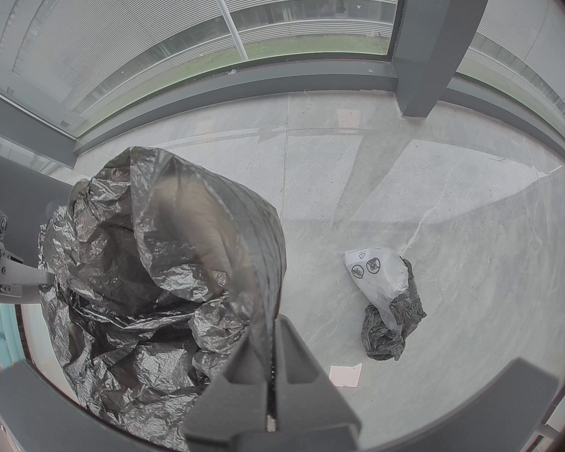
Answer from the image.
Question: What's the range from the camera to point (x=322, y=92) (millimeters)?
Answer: 356mm

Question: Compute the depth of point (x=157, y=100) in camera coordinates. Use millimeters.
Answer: 401mm

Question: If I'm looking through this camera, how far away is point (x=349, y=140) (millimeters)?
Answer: 328mm

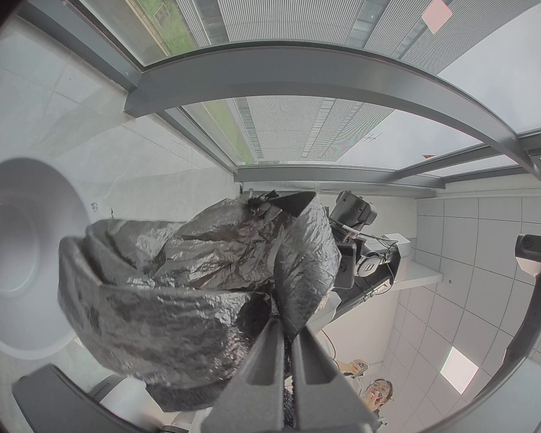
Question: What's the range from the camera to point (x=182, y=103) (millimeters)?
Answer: 454mm

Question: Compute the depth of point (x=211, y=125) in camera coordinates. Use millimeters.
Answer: 919mm

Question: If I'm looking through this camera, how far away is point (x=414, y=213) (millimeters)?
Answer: 2356mm

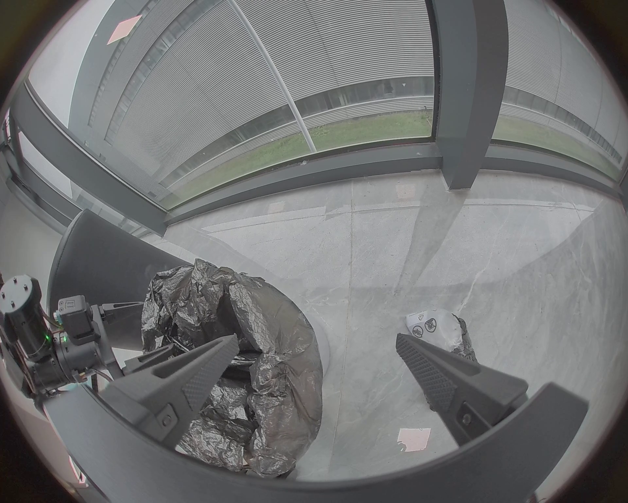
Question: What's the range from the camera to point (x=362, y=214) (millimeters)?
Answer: 409mm

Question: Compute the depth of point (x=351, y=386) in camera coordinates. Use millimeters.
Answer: 273mm

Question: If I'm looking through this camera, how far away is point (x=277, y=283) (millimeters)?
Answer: 424mm

